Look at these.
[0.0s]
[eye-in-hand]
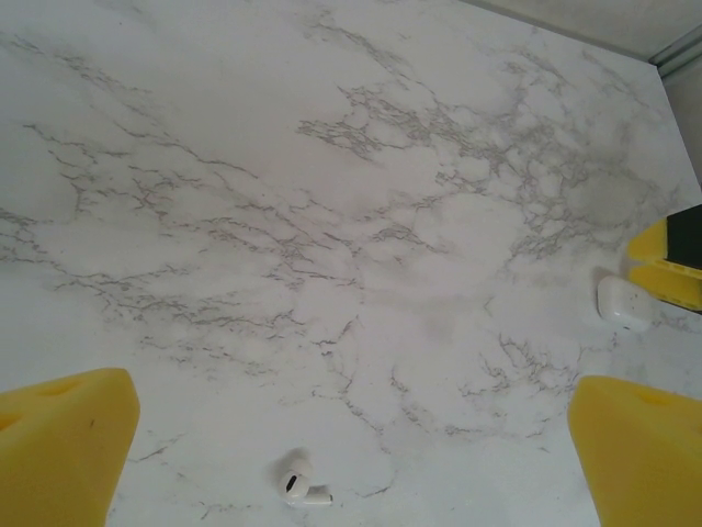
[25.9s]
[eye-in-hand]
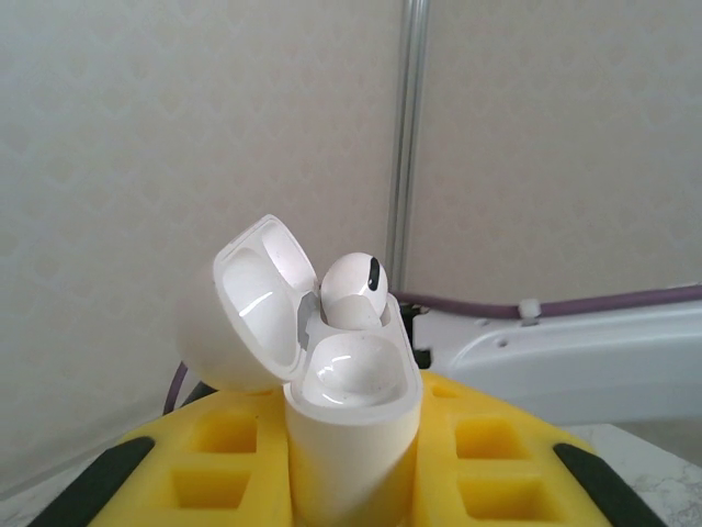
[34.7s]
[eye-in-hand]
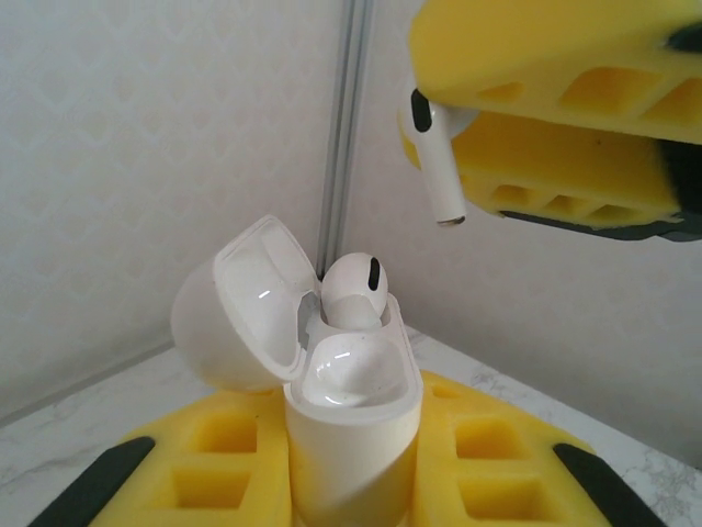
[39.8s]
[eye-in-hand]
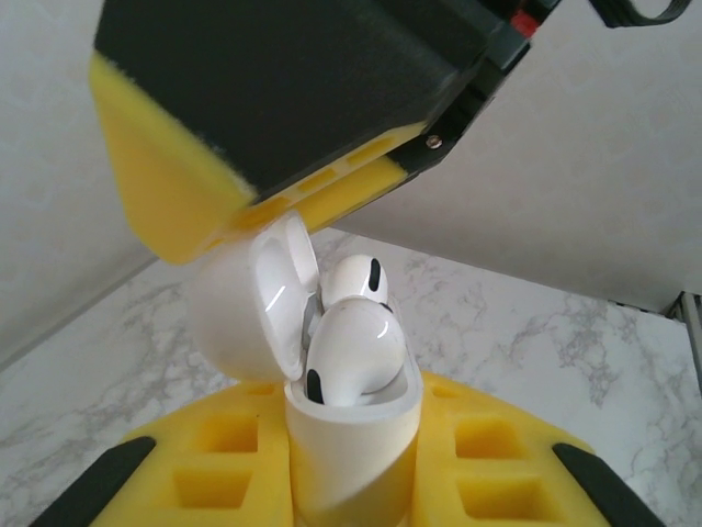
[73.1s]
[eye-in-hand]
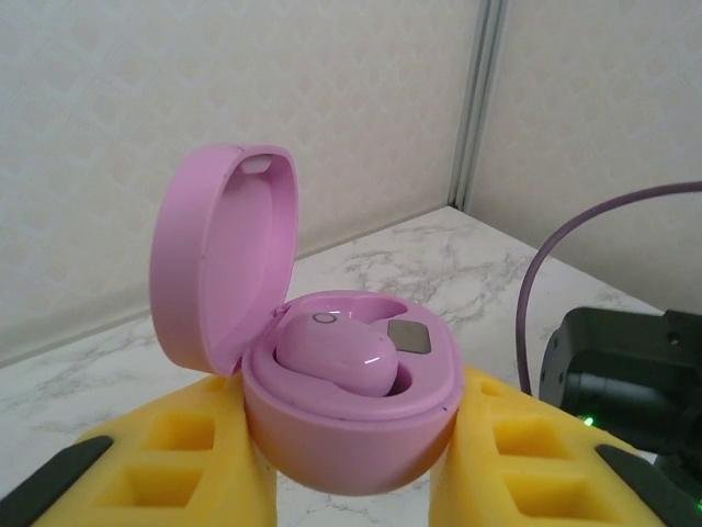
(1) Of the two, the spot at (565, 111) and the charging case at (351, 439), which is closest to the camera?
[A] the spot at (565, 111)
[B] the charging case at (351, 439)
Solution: [B] the charging case at (351, 439)
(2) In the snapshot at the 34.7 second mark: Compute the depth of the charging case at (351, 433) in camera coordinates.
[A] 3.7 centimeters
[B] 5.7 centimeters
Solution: [B] 5.7 centimeters
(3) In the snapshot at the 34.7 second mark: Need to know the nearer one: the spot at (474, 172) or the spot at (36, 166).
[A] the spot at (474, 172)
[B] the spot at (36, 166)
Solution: [A] the spot at (474, 172)
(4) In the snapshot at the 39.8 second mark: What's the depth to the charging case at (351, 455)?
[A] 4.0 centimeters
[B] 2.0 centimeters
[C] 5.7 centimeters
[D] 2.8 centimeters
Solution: [C] 5.7 centimeters
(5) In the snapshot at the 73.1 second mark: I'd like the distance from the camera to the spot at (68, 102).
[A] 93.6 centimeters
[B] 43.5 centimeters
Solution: [B] 43.5 centimeters
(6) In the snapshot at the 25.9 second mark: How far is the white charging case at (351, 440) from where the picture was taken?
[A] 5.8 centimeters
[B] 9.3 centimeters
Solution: [A] 5.8 centimeters
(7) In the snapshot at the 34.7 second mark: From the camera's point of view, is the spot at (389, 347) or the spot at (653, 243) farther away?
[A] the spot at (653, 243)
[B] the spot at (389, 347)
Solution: [A] the spot at (653, 243)
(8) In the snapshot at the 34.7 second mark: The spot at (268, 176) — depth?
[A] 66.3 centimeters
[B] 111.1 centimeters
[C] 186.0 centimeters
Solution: [A] 66.3 centimeters
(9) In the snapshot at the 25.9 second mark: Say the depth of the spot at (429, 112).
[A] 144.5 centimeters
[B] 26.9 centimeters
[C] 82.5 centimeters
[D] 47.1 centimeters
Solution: [C] 82.5 centimeters
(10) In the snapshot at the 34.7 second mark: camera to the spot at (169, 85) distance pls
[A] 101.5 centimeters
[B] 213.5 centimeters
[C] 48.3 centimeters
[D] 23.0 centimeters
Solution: [C] 48.3 centimeters
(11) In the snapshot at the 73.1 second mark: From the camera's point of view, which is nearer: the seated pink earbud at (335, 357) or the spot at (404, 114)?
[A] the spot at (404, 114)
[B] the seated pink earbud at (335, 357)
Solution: [B] the seated pink earbud at (335, 357)
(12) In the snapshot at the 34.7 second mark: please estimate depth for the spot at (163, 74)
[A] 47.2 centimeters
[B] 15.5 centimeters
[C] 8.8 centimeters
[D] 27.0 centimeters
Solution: [A] 47.2 centimeters
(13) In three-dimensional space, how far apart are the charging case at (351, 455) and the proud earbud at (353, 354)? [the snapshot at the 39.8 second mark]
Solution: 1.3 centimeters.
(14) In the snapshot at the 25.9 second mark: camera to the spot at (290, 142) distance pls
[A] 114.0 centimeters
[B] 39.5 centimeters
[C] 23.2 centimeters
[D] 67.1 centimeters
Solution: [D] 67.1 centimeters
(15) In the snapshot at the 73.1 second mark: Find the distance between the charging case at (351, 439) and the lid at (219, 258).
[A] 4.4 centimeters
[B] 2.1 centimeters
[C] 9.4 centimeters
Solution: [A] 4.4 centimeters
